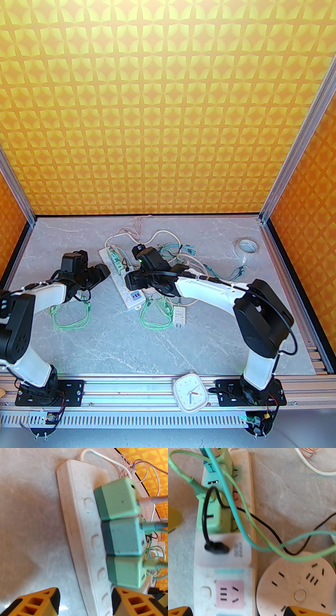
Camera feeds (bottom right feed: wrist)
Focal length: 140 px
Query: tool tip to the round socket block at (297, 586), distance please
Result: About 8 cm
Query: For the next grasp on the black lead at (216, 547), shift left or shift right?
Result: Left
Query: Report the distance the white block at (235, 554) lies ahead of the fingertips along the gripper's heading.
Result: About 8 cm
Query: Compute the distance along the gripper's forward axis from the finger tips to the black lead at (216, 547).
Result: About 7 cm
